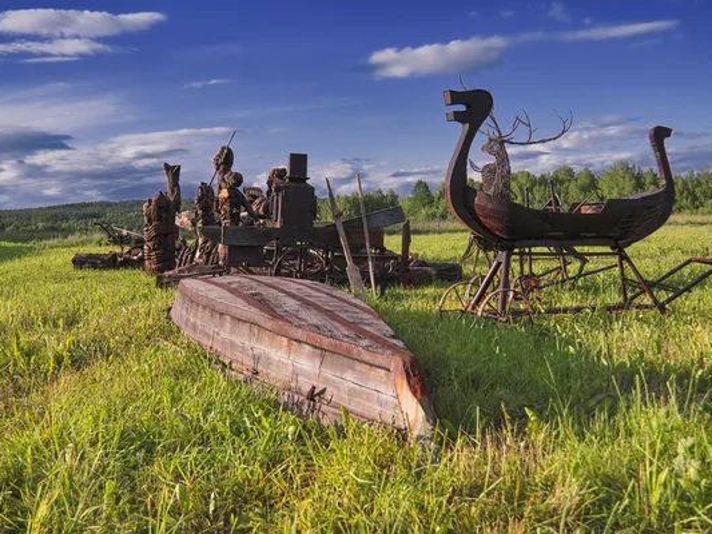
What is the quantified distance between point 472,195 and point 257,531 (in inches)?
148

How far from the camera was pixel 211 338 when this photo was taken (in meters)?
4.97

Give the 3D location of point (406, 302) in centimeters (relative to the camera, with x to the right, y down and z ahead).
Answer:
(64, 45, 762)

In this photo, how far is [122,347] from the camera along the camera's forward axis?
18.2ft

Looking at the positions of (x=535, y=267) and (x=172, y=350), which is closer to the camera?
(x=172, y=350)

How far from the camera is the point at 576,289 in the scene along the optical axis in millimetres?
8422

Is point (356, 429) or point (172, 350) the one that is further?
point (172, 350)

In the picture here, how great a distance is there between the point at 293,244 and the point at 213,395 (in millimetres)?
5375

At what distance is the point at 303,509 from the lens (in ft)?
8.46

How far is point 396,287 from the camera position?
945 cm

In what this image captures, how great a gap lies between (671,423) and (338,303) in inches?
94.5

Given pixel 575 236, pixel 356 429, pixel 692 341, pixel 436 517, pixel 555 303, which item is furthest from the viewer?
pixel 555 303

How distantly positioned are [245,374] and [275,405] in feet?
1.78

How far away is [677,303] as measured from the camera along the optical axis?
6.99 meters

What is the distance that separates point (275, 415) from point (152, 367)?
1.38 meters

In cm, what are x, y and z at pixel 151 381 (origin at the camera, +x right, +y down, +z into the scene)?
(-144, 80, 427)

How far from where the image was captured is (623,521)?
94.6 inches

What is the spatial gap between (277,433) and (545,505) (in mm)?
1471

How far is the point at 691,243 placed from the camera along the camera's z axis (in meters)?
18.7

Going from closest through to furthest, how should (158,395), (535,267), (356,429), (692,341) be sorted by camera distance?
(356,429), (158,395), (692,341), (535,267)

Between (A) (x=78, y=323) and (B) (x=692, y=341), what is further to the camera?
(A) (x=78, y=323)

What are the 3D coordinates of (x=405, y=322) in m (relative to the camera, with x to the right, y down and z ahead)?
(0.49, 0.55, 6.04)

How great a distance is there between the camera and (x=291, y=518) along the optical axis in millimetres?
2657
